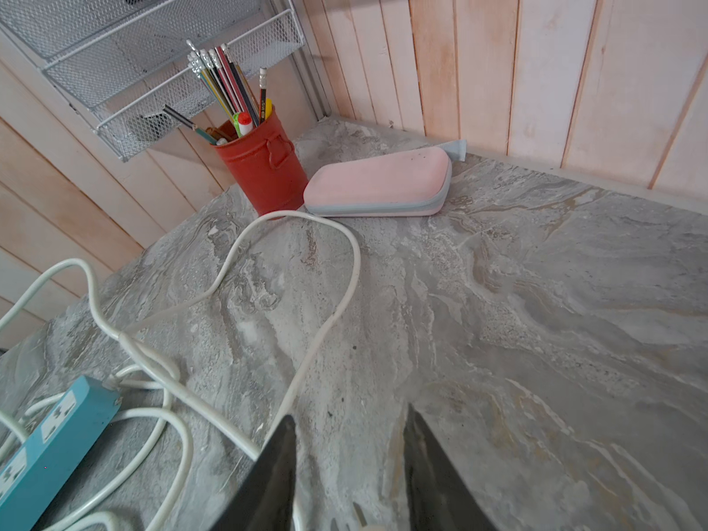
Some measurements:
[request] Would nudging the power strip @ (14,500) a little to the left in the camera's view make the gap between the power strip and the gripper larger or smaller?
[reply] larger
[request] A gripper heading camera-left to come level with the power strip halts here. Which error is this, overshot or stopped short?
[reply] stopped short
